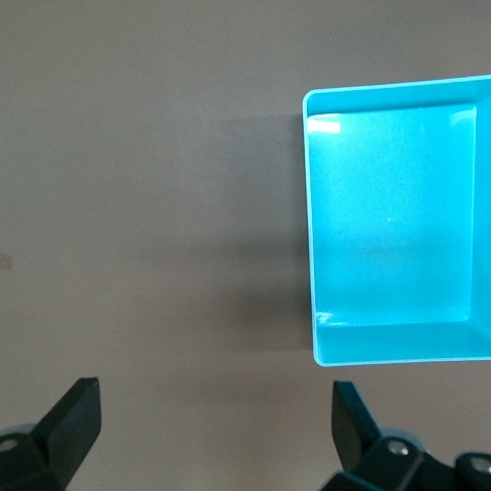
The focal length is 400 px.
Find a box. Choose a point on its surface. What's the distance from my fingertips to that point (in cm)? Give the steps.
Where the fingertips would meet: pixel (219, 391), depth ~ 16.4 cm
Box: pixel (417, 220), depth ~ 53.3 cm
Ahead = object depth - fingertip depth = 53.3 - 16.4 = 36.9 cm
Right of the fingertips ~ 24.3 cm
Down from the fingertips ~ -9.6 cm
Distance = sqrt(ahead**2 + right**2 + down**2) = sqrt(36.9**2 + 24.3**2 + (-9.6)**2) = 45.2 cm
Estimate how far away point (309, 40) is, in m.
0.51
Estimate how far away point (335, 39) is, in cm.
50.3
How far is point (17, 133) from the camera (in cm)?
55.5
